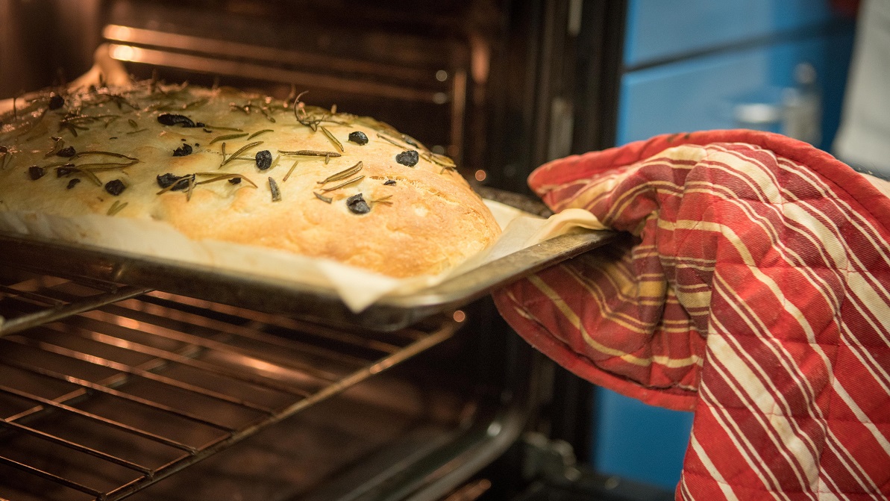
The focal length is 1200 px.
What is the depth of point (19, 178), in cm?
54.2
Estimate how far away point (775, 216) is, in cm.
52.0
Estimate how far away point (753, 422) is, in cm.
50.3
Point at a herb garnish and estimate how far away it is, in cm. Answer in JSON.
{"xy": [312, 153], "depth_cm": 54.4}
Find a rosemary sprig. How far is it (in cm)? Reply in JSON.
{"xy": [102, 153], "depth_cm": 54.7}
